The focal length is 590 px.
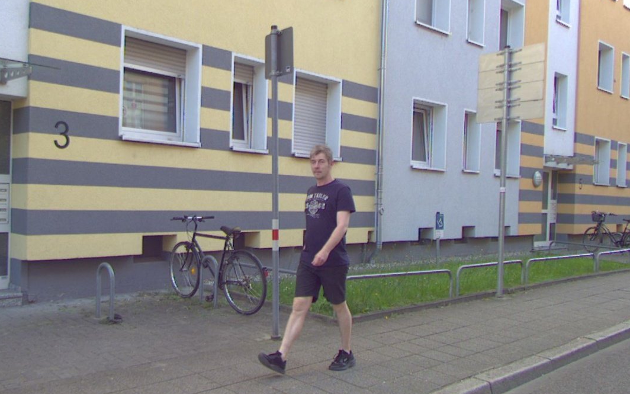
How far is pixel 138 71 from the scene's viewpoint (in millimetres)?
7730

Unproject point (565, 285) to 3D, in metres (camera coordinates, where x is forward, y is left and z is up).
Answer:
(10.45, -3.99, -1.39)

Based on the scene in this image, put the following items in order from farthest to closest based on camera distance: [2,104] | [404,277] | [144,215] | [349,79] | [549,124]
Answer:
[549,124] > [349,79] > [404,277] > [144,215] > [2,104]

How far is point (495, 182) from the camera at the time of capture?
47.6 ft

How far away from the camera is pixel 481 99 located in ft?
31.2

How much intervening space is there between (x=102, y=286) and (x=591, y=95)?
52.5ft

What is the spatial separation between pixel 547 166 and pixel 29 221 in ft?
48.7

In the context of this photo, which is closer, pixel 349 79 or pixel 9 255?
pixel 9 255

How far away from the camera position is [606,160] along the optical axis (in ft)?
66.1

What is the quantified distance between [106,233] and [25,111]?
1.69m

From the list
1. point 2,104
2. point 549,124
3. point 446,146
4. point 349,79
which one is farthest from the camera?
point 549,124

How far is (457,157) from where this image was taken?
13357 mm

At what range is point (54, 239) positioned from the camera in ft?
20.7

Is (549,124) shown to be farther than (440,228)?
Yes

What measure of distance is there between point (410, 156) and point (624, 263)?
5.32 metres

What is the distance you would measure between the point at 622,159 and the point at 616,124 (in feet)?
4.91

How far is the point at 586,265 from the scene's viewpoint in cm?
1307

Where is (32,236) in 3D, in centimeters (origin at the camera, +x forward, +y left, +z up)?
(612, 312, -42)

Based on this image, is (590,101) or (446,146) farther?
(590,101)

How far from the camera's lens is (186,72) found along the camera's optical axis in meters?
8.08

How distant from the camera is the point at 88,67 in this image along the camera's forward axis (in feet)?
21.6

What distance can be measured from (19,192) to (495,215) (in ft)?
36.8

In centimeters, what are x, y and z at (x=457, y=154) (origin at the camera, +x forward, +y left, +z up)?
(1337, -297, 88)
